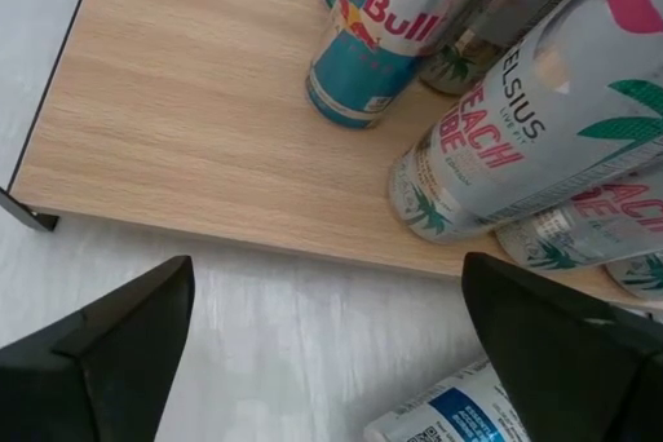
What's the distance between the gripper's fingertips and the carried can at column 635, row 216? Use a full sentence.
The distance separating the carried can at column 635, row 216 from the fingertips is 13.4 cm.
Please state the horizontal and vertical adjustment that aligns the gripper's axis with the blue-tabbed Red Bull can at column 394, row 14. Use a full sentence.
The alignment correction needed for the blue-tabbed Red Bull can at column 394, row 14 in gripper coordinates is 3.0 cm to the right and 6.9 cm up.
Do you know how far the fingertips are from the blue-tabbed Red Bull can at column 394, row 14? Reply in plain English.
Distance from the fingertips to the blue-tabbed Red Bull can at column 394, row 14: 10.8 cm.
